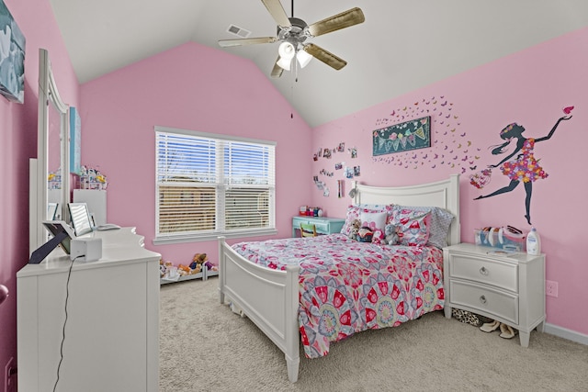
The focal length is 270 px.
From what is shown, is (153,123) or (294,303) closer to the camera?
(294,303)

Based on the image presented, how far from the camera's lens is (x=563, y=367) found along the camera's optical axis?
6.01ft

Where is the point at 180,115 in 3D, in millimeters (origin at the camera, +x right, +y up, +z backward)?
(-1554, 1107, -3703)

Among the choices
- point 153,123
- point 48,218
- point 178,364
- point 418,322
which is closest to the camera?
point 48,218

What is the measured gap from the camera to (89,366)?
1.23 meters

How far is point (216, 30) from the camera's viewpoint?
3445 millimetres

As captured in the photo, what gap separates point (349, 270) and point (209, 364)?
120 cm

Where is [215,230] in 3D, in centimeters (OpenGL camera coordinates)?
(-118, -52, -406)

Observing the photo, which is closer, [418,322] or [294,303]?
[294,303]

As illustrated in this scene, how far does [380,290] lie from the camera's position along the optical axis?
2168mm

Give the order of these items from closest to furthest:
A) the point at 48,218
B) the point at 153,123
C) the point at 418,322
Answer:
1. the point at 48,218
2. the point at 418,322
3. the point at 153,123

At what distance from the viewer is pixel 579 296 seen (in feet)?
7.07

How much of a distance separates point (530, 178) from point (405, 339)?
1.79 metres

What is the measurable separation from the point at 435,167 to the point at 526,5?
5.07ft

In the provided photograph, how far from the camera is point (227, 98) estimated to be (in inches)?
160

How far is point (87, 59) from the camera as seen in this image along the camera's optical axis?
103 inches

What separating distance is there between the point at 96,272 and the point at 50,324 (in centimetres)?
26

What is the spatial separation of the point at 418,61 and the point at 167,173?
3383 mm

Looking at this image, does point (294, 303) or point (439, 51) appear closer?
point (294, 303)

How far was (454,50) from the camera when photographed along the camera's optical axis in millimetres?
2725

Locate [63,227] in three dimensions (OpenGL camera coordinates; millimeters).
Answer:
(-1068, -145, -1255)

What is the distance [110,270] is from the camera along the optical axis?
4.18ft

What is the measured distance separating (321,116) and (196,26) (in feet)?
7.29
